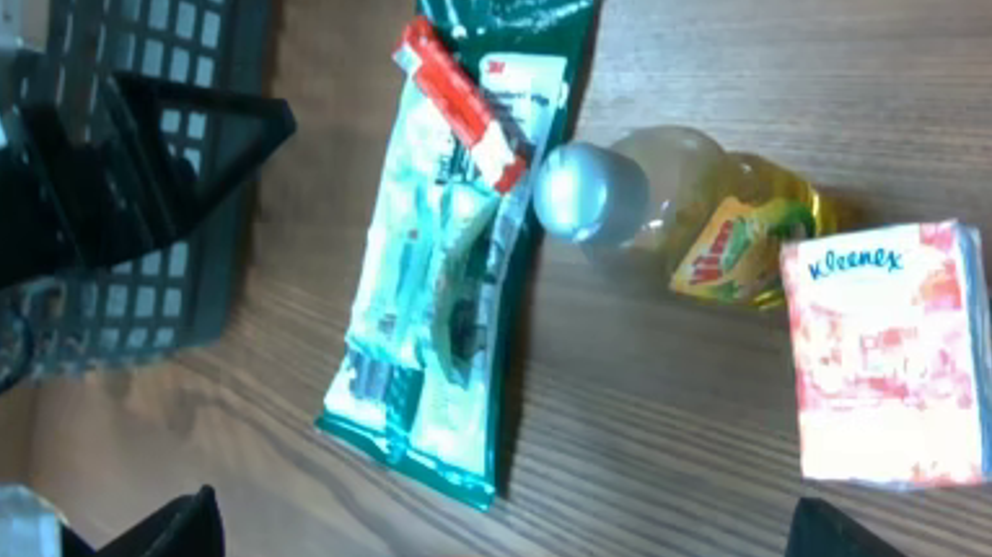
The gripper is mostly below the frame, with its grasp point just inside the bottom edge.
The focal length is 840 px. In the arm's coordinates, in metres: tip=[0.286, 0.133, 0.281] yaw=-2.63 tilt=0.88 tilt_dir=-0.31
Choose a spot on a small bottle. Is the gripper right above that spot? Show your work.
Small bottle: at (679, 211)
Going straight down, the gripper lands at: (922, 445)
Gap right in the image ≈ -0.065 m
Gap up in the image ≈ 0.073 m
Image right, in the arm's axes = (cos(yaw), sin(yaw)) = (cos(-2.63), sin(-2.63)) = (-0.872, -0.490)
Image up, in the arm's axes = (-sin(yaw), cos(yaw)) = (0.490, -0.872)
Move = gap right * image right + gap up * image up = -0.065 * (-0.872, -0.490) + 0.073 * (0.490, -0.872) = (0.092, -0.032) m
Goal = tip + move = (0.286, 0.133) + (0.092, -0.032) = (0.378, 0.101) m
Distance to move = sqrt(0.092^2 + (-0.032)^2) = 0.097 m
Lined up (within 0.02 m)? 0.097 >= 0.02, so no
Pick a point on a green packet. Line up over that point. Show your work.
Green packet: at (449, 237)
Going straight down, the gripper lands at: (922, 445)
Gap right in the image ≈ -0.255 m
Gap up in the image ≈ 0.096 m
Image right, in the arm's axes = (cos(yaw), sin(yaw)) = (cos(-2.63), sin(-2.63)) = (-0.872, -0.490)
Image up, in the arm's axes = (-sin(yaw), cos(yaw)) = (0.490, -0.872)
Move = gap right * image right + gap up * image up = -0.255 * (-0.872, -0.490) + 0.096 * (0.490, -0.872) = (0.269, 0.041) m
Goal = tip + move = (0.286, 0.133) + (0.269, 0.041) = (0.555, 0.174) m
Distance to move = sqrt(0.269^2 + 0.041^2) = 0.272 m
Lined up before the move (within 0.02 m)? 0.272 >= 0.02, so no
